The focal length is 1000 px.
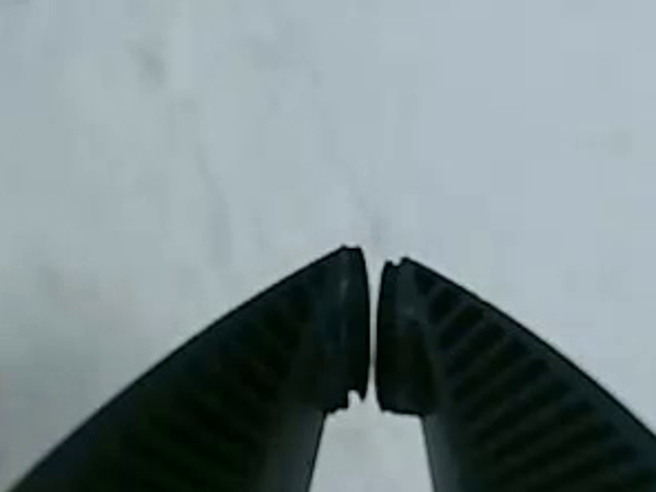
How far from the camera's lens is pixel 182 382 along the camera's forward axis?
0.112m

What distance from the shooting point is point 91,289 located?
231 mm

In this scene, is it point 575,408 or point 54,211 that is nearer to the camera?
point 575,408

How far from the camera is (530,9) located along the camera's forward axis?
252 millimetres

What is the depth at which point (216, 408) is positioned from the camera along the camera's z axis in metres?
0.108

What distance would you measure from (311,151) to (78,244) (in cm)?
5.7

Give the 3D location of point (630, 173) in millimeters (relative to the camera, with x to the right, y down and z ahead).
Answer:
(74, -17, 237)

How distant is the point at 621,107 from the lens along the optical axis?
0.243 meters

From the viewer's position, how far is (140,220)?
0.236 meters

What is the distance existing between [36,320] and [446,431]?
14.4 centimetres

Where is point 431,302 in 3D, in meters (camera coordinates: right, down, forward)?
(0.013, 0.007, 0.129)

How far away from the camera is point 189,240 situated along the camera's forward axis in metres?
0.234

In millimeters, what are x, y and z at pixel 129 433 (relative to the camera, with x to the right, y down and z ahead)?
(-19, 18, 103)

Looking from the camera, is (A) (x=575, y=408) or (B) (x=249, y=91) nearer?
(A) (x=575, y=408)

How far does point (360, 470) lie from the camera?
21.7 cm

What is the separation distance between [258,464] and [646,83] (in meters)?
0.181

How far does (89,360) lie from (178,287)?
0.078 ft

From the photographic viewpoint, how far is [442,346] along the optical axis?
0.120 metres

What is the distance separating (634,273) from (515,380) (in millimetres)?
129

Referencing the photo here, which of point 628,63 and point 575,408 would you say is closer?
point 575,408
